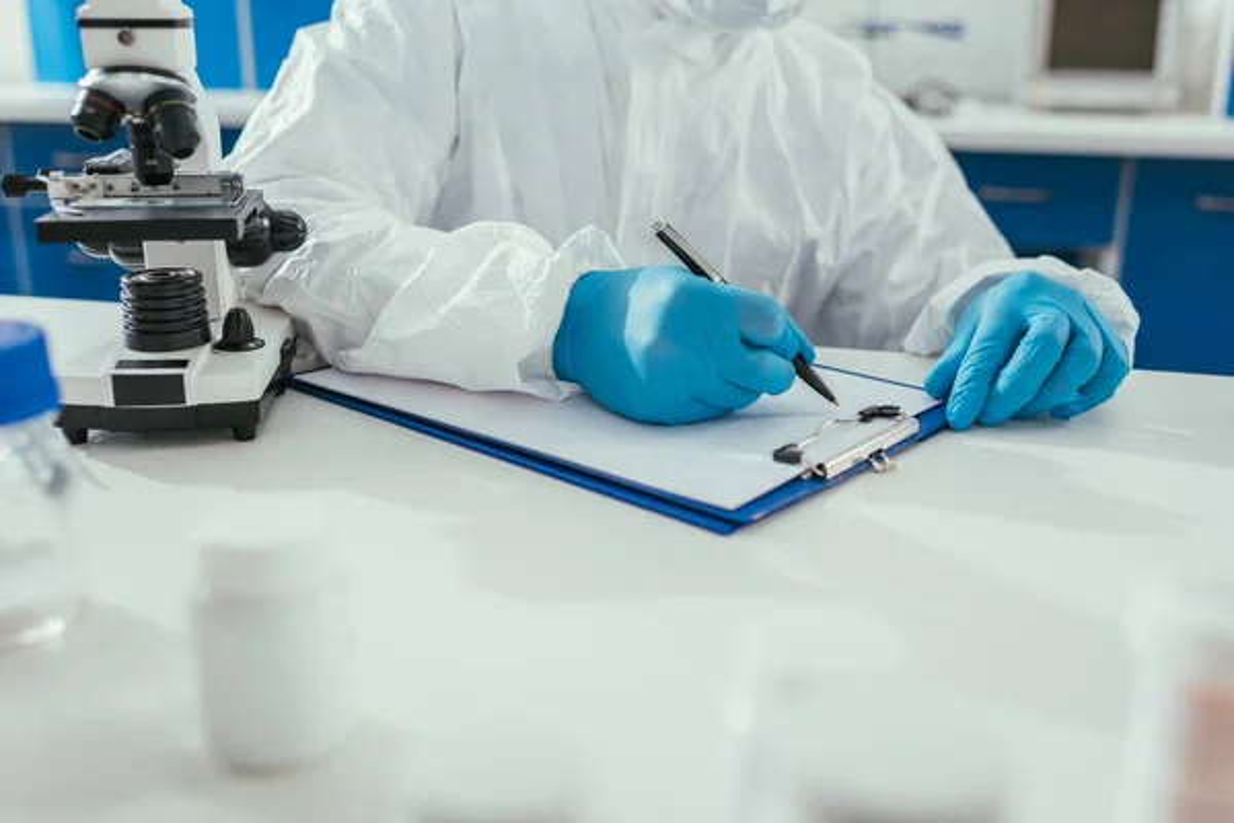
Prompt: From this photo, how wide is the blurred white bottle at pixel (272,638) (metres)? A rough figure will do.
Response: 0.05 m

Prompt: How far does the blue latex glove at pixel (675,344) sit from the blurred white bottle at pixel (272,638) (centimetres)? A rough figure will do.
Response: 31 cm

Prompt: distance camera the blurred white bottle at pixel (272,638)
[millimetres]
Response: 580 mm

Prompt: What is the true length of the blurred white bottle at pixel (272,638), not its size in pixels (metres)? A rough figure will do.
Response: 0.09 m

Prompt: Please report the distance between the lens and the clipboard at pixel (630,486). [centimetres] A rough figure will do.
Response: 78 cm

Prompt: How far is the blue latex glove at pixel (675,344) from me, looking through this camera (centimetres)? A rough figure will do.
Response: 84 cm

